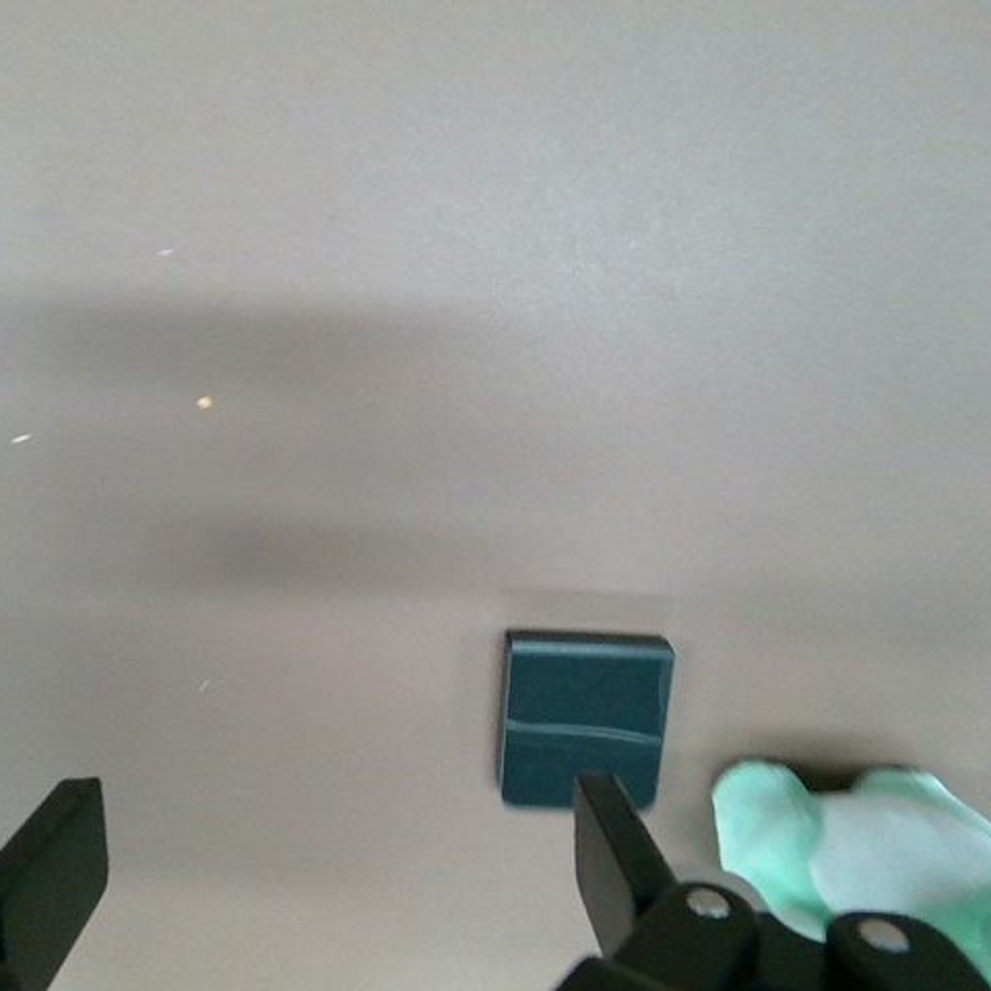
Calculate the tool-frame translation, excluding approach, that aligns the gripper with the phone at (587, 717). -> The gripper should go 9.7 cm to the right and 5.7 cm down.
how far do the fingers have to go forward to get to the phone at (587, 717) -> 17.8 cm or so.
